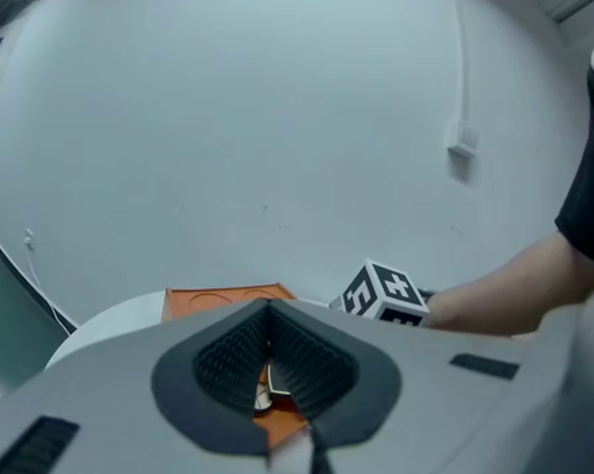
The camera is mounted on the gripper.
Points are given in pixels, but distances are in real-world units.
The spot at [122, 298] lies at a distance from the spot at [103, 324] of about 52.7 cm.
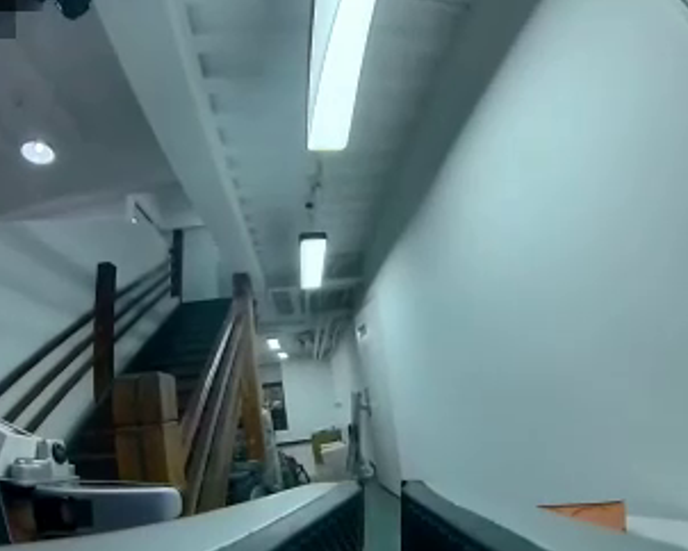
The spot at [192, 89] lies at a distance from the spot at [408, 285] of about 170.5 cm.
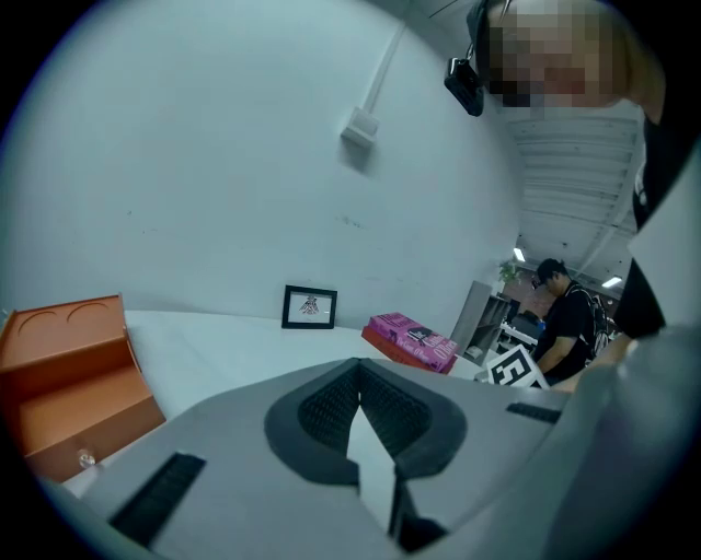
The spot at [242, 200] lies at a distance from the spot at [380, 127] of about 45.5 cm.
